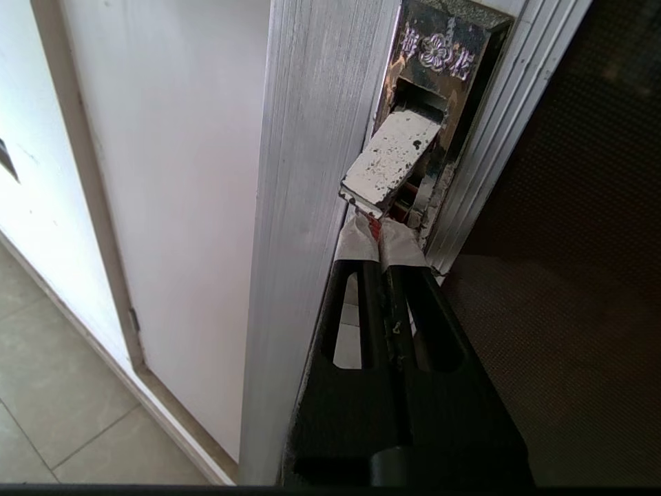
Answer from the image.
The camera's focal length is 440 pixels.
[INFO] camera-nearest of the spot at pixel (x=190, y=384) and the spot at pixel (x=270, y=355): The spot at pixel (x=270, y=355)
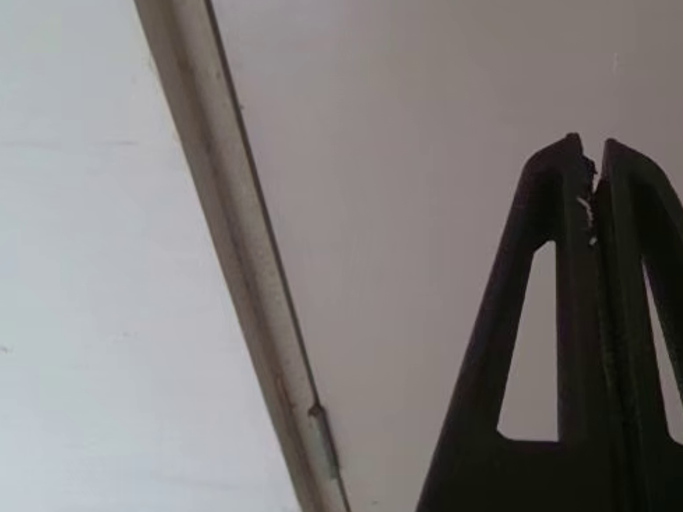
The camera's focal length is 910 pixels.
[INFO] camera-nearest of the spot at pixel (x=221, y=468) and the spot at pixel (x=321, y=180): The spot at pixel (x=321, y=180)
